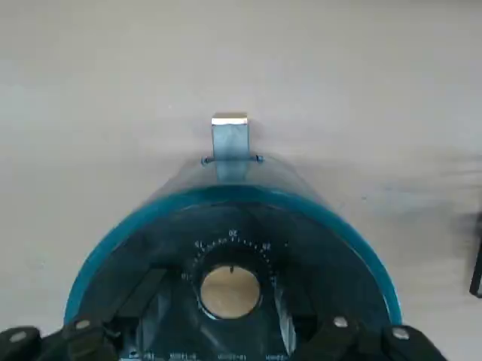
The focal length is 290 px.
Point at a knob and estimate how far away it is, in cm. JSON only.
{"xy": [230, 292], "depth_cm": 15.1}
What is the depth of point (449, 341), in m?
0.466
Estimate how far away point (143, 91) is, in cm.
40.4
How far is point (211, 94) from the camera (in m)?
0.405
